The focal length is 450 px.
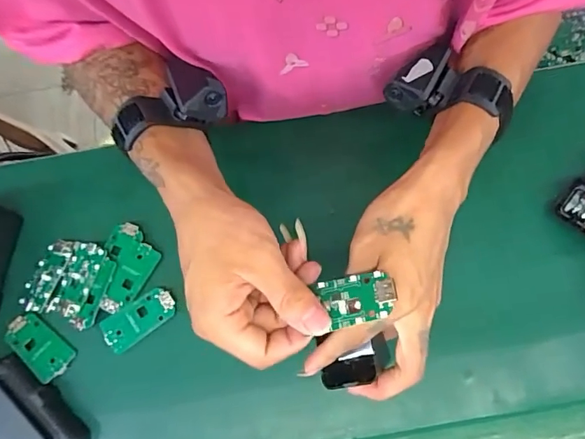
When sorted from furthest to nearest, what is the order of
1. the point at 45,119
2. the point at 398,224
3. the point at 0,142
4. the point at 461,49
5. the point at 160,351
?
the point at 45,119
the point at 0,142
the point at 160,351
the point at 461,49
the point at 398,224

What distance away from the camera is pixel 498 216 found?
0.392 metres

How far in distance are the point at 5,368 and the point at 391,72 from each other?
1.315ft

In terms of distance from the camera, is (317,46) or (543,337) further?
(543,337)

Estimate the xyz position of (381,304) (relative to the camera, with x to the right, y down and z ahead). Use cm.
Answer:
(5.4, 5.0, 26.8)

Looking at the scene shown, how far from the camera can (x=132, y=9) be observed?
11.51 inches

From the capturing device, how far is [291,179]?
0.452 m

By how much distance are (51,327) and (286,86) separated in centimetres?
29.3

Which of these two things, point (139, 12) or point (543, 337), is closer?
point (139, 12)

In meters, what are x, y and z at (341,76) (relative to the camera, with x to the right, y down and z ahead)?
(0.040, -0.115, 0.357)

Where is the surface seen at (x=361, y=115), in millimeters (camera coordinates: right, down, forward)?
(68, -101, 432)

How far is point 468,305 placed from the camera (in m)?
0.379

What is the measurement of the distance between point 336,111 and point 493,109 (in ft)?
0.532

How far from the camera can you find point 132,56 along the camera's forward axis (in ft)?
1.251

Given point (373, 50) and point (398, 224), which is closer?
point (398, 224)

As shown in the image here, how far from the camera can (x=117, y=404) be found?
0.395 metres

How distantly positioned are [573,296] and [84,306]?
0.419 metres

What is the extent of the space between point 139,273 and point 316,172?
0.615ft

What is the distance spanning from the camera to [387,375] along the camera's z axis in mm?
295

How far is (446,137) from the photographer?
11.86 inches

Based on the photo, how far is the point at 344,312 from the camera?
278 millimetres

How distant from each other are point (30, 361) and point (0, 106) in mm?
1183

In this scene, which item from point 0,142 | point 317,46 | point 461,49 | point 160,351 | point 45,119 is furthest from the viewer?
point 45,119
